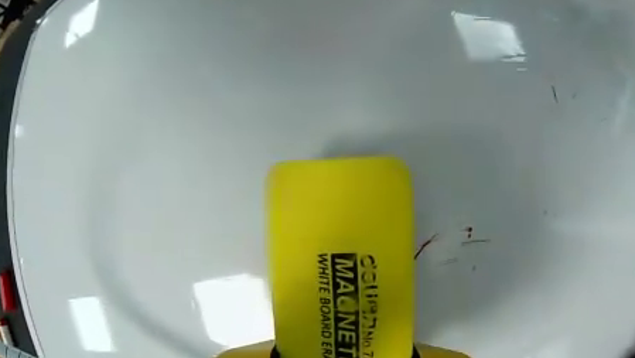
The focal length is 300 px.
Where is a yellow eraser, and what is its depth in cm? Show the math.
Location: (340, 214)
Endpoints: (273, 303), (413, 299)
Size in the image = √((413 - 273)² + (303 - 299)²) = 140 px
Physical size ≈ 4.3 cm
Distance = focal length · physical size / size in the image = 300 · 4.3 / 140 = 9.2 cm
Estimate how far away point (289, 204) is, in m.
0.09
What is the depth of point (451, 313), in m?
0.14
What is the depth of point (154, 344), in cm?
14.1
